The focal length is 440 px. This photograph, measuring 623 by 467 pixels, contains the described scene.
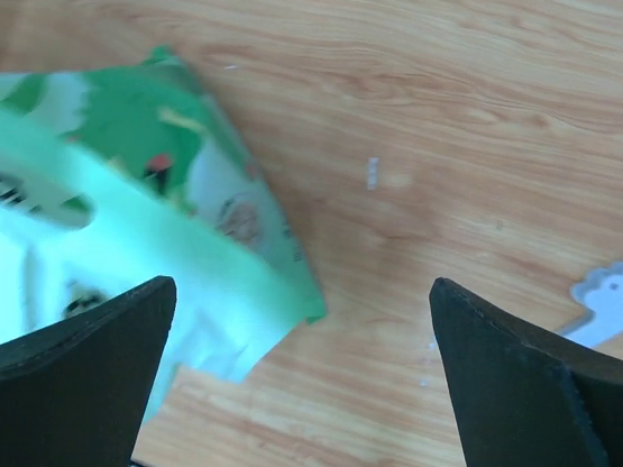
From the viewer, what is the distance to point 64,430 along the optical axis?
0.09m

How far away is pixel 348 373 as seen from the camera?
1.147 ft

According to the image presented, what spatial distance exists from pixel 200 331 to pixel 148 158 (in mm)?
108

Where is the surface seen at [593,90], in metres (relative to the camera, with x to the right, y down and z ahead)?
(0.218, -0.111, 0.330)

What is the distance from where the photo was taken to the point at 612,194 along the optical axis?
0.32 meters

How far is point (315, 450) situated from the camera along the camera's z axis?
350mm

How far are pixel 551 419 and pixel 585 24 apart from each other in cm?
37.0

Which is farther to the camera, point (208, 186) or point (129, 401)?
point (208, 186)

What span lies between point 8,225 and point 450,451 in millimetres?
327

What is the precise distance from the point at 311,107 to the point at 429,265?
0.538 feet

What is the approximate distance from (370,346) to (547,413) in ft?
0.91

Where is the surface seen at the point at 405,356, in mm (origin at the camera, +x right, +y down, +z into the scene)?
(74, 97, 343)

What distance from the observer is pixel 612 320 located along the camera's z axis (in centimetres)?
31.0

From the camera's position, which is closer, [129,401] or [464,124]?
[129,401]

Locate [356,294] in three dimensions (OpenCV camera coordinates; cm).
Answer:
(3.6, 4.9, 35.3)

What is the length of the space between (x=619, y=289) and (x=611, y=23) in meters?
0.21

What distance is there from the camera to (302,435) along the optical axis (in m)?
0.35

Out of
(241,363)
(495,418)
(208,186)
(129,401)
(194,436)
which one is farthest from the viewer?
(194,436)

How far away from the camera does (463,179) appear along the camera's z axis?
0.34m

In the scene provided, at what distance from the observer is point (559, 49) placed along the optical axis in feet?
1.10

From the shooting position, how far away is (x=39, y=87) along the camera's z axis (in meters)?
0.24

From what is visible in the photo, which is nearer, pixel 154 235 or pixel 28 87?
pixel 154 235

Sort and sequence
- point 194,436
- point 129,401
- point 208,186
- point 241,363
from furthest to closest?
point 194,436, point 208,186, point 241,363, point 129,401
